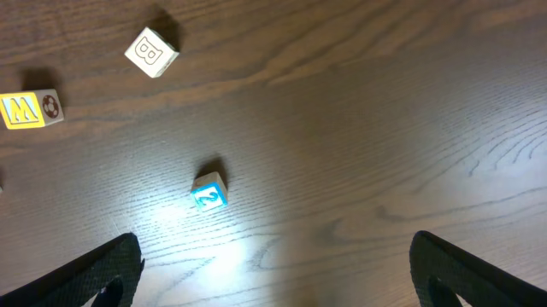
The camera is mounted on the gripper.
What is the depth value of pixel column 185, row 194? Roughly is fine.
The depth is 0.31 m.
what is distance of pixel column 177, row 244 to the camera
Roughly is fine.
Roughly 0.32 m.
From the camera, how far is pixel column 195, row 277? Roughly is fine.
Close to 0.34 m.
